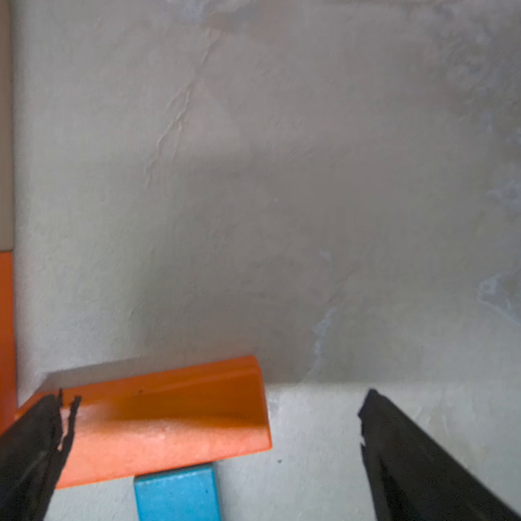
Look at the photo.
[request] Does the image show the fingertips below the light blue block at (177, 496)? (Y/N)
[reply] N.
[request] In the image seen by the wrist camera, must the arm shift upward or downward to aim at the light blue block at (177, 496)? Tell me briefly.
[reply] Down, in the image.
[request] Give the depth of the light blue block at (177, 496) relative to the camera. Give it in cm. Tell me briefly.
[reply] It's about 12.1 centimeters away.
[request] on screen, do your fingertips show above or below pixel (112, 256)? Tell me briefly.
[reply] The fingertips appear below pixel (112, 256) in the image.
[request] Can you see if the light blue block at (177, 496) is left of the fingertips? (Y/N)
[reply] Y
